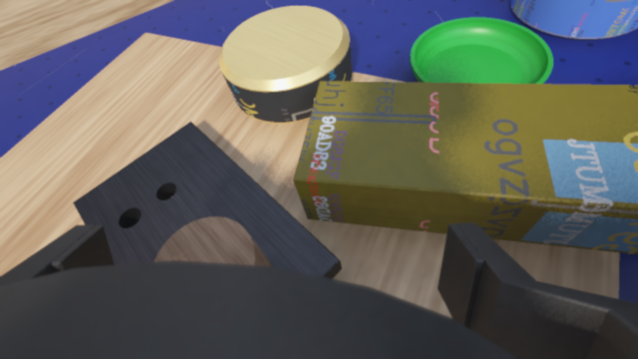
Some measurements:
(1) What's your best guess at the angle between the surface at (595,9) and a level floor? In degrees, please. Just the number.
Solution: 90
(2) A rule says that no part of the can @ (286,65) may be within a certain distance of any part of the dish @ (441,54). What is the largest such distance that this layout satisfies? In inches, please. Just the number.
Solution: 1.5
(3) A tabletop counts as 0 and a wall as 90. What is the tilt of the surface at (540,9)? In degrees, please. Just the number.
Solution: 90
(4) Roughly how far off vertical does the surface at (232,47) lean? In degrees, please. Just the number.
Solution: 90
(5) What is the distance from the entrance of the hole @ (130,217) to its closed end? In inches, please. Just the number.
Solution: 0.3
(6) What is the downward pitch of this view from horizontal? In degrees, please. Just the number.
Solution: 55
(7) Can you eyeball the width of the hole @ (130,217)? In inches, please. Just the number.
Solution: 0.5
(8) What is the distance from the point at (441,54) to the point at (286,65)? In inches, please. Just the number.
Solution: 4.4
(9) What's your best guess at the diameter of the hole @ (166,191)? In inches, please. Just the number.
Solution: 0.5
